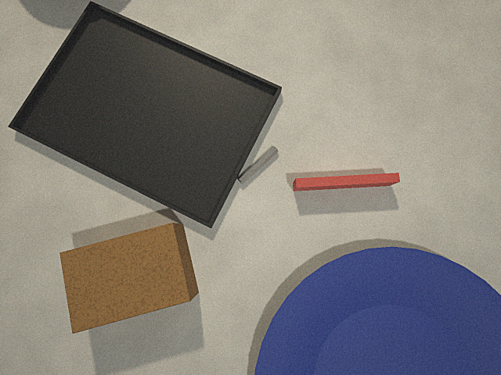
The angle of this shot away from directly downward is 10°.
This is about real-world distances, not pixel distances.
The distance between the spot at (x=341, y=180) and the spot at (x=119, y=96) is 25.2 cm.
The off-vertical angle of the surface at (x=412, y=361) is 90°.
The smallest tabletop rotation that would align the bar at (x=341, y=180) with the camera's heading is 89°.
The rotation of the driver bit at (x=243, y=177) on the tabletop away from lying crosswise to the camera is 43°.
